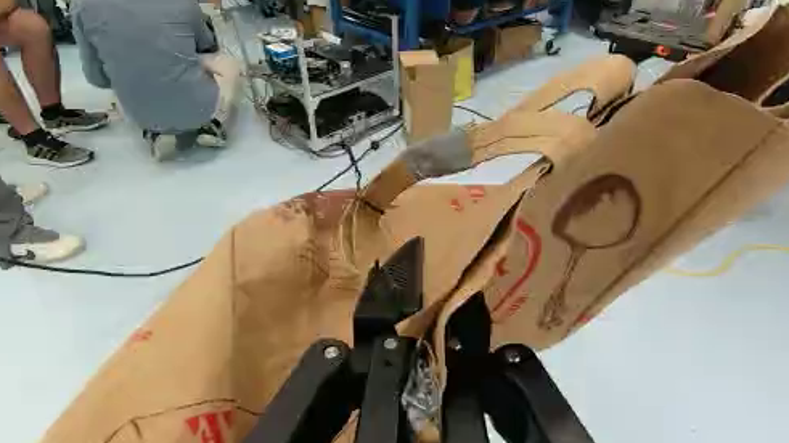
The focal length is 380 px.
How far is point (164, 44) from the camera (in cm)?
140.2
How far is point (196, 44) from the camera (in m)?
1.591
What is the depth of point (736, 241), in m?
1.471
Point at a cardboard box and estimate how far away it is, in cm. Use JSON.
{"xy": [426, 76], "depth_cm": 168.6}
